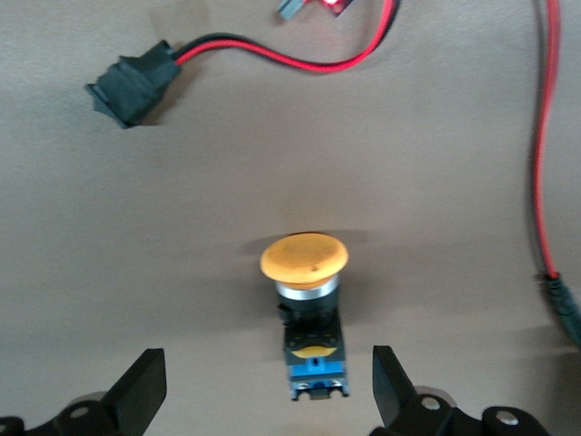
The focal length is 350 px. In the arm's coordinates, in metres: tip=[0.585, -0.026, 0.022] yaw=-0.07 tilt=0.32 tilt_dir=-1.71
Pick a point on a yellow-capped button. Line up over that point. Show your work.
Yellow-capped button: at (301, 261)
Spot straight below the gripper: (275, 311)
Offset right in the image ≈ 0.015 m
Offset up in the image ≈ 0.045 m
Image right, in the arm's axes = (cos(yaw), sin(yaw)) = (cos(-0.07), sin(-0.07)) = (0.998, -0.070)
Image up, in the arm's axes = (-sin(yaw), cos(yaw)) = (0.070, 0.998)
Move = offset right × image right + offset up × image up = 0.015 × (0.998, -0.070) + 0.045 × (0.070, 0.998) = (0.018, 0.044) m
Goal = tip + move = (0.585, -0.026) + (0.018, 0.044) = (0.603, 0.018) m
Distance to move = √(0.018² + 0.044²) = 0.048 m
Already lined up (within 0.02 m)? 0.048 ≥ 0.02, so no
